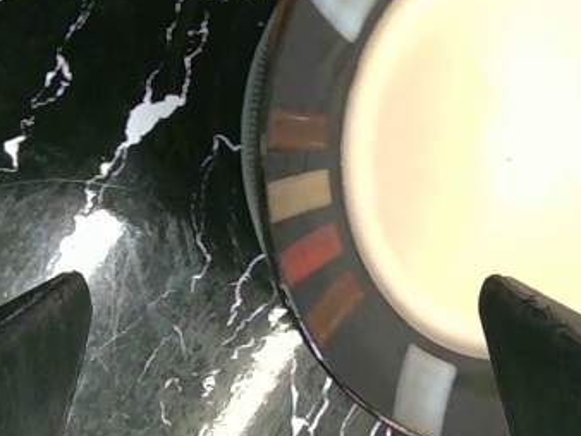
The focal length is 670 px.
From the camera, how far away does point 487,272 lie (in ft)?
0.824

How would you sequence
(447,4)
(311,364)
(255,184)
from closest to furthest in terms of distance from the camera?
(255,184)
(447,4)
(311,364)

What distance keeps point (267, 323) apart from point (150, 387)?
2.36 inches

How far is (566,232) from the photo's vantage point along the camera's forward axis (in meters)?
0.261

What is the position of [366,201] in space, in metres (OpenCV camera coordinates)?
(0.025, -0.006, 0.223)

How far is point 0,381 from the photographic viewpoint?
4.07 inches

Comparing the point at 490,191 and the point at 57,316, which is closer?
the point at 57,316

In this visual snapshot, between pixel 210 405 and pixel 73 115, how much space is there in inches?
5.73

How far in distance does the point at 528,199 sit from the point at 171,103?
0.480ft

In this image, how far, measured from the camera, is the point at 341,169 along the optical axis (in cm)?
21.5

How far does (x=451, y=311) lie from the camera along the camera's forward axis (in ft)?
0.806

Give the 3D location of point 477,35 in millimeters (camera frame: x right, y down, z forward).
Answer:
(65, -63, 230)

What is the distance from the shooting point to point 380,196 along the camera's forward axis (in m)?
0.226

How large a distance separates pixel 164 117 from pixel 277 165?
9.4 cm

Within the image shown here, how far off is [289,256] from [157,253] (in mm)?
99

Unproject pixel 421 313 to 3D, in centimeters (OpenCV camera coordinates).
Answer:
(4.7, 3.4, 23.9)

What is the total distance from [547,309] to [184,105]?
19.3 cm

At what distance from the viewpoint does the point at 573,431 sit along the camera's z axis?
0.103 m

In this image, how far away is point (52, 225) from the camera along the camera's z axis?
26.3cm

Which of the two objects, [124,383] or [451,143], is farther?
[124,383]

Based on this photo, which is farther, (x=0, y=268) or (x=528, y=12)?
(x=0, y=268)

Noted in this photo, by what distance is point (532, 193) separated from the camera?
0.829 ft

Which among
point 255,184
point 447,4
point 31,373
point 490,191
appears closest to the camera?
point 31,373
